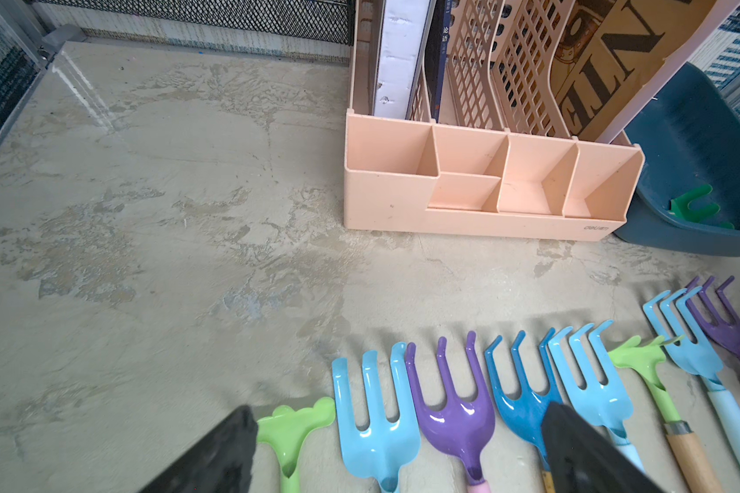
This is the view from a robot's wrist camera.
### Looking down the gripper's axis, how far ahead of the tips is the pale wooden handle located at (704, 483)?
It's 8.3 centimeters.

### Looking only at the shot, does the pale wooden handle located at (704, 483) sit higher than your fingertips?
No.

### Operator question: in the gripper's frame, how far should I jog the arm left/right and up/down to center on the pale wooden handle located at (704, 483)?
Go 26.2 centimeters right and 19.7 centimeters down.

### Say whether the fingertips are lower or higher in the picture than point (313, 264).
The fingertips are lower in the picture.

